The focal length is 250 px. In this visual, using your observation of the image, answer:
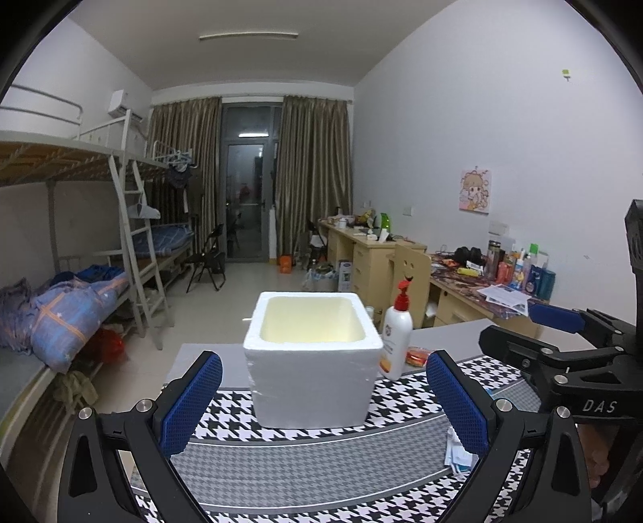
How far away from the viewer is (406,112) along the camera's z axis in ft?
6.734

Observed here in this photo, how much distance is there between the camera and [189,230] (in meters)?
3.150

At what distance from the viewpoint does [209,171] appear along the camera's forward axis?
3.177 m

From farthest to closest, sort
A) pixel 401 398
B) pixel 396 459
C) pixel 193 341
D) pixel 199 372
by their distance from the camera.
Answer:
pixel 193 341
pixel 401 398
pixel 396 459
pixel 199 372

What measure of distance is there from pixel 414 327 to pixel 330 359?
3.738 feet

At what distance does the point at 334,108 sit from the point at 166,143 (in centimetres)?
272.9

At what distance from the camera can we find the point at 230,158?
337.4cm

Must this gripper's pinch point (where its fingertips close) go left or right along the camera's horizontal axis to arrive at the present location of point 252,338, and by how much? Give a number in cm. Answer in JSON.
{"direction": "left", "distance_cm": 8.9}

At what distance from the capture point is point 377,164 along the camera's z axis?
112.20 inches

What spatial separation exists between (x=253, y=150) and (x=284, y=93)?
1082 millimetres

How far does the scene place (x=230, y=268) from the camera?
359.2 centimetres

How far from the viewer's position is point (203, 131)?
9.621ft

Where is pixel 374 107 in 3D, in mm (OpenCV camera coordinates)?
(692, -2342, 2720)

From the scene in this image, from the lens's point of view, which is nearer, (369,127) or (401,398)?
(401,398)

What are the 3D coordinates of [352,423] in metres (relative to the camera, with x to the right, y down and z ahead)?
(0.046, 0.223, 0.339)

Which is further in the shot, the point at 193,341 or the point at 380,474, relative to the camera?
the point at 193,341

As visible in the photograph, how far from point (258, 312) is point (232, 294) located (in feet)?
8.194

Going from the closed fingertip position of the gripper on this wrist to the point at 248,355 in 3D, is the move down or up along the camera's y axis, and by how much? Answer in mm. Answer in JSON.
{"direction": "down", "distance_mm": 56}

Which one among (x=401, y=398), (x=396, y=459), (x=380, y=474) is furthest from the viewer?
(x=401, y=398)

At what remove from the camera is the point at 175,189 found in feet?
10.166

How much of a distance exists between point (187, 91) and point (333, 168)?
2.830 meters

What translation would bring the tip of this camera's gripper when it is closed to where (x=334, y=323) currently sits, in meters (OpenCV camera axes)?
(0.021, 0.045, 0.320)

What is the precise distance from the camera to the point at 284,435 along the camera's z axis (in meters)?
0.321

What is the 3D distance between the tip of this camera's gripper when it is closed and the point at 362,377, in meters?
0.203

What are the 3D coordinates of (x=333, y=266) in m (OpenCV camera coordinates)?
(0.119, -0.152, 2.851)

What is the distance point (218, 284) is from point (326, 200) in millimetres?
2065
